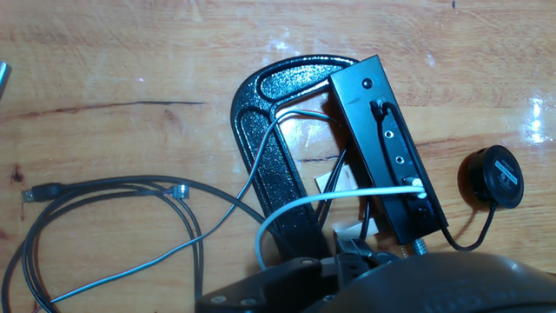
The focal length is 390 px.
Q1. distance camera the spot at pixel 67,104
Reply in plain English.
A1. Depth: 393 mm.

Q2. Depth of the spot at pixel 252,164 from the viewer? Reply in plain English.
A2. 387 mm.

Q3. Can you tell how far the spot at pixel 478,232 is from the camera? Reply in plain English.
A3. Roughly 395 mm from the viewpoint.

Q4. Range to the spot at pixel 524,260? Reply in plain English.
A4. I'd say 395 mm.

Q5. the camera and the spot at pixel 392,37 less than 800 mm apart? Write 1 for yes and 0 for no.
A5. 1

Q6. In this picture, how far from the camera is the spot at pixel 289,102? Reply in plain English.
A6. I'd say 389 mm.

